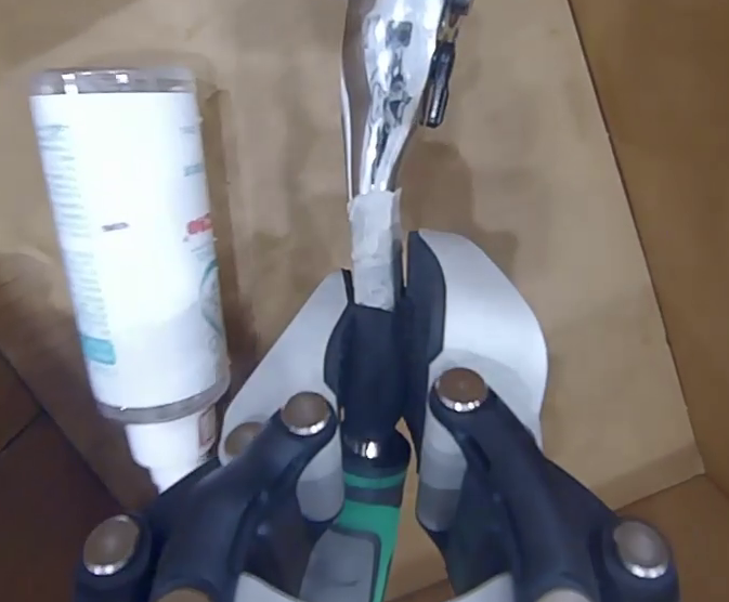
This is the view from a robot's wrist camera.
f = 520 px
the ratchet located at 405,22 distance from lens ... 8.3 centimeters
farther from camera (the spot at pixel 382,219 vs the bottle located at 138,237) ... The bottle located at 138,237
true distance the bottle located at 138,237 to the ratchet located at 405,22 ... 8.9 centimeters
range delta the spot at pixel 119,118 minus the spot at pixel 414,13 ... 4.3 centimeters
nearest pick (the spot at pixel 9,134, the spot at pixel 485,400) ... The spot at pixel 485,400
